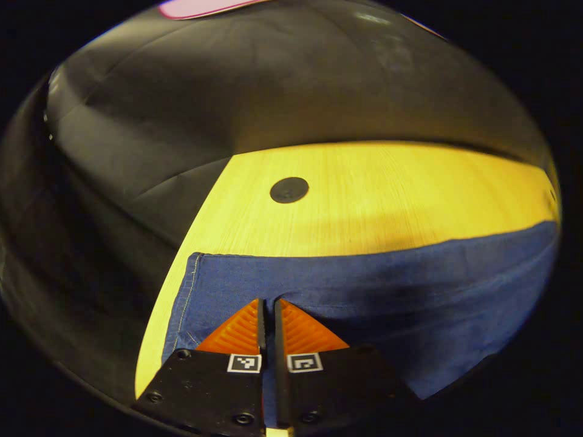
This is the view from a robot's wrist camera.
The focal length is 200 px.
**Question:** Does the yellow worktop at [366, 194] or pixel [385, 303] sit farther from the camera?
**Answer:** the yellow worktop at [366, 194]

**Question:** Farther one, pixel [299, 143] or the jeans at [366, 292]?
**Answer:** pixel [299, 143]

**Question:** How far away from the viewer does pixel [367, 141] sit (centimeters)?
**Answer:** 26.0cm

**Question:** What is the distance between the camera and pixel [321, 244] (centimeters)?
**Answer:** 16.6cm

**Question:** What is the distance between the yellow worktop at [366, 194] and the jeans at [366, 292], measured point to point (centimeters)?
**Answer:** 11.2cm

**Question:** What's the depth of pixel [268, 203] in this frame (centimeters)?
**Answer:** 21.5cm

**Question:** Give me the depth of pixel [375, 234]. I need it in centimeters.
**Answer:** 15.9cm

